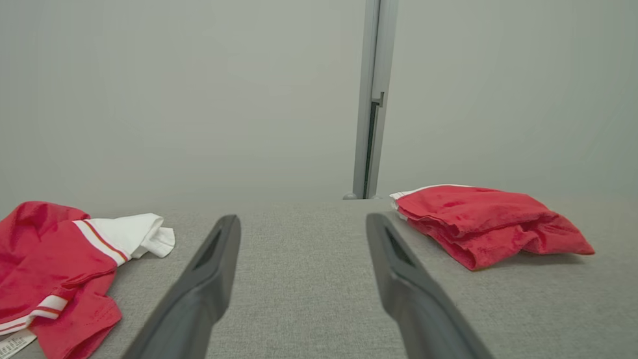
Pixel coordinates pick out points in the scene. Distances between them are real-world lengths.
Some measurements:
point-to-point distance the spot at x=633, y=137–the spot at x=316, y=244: 39 inches
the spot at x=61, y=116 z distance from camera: 28 inches
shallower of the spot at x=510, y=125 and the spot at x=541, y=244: the spot at x=541, y=244
